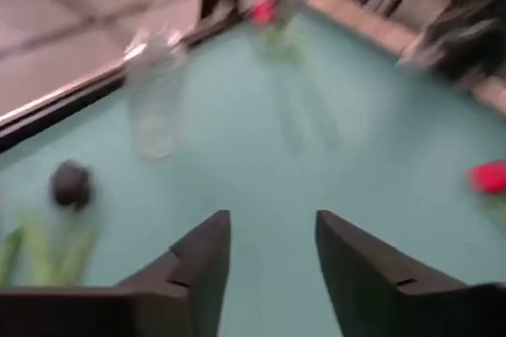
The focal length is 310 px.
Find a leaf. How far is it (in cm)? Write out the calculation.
Position in the image: (73, 264)
Edges: (66, 252), (87, 260)
Apparent size = sqrt((87 - 66)**2 + (260 - 252)**2) = 22 px
Real size ~ 2.0 cm
Distance = focal length * real size / apparent size = 310 * 2.0 / 22 = 28.2 cm
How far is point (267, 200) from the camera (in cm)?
34.4
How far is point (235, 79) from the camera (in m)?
0.45
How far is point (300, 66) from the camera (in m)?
0.51
